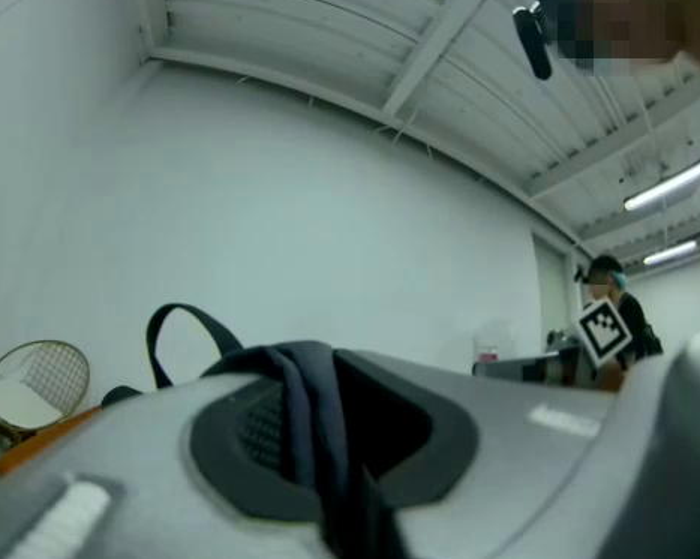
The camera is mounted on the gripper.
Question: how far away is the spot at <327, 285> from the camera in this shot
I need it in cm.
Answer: ~144.6 centimeters

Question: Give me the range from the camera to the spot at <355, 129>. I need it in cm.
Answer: ~180.8 centimeters

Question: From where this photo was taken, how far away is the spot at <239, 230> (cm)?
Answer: ~126.5 centimeters

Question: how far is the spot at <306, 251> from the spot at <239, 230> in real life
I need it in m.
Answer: ~0.453 meters

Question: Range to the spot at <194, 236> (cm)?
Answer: ~113.7 centimeters

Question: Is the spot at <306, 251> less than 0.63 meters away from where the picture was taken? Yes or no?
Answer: no

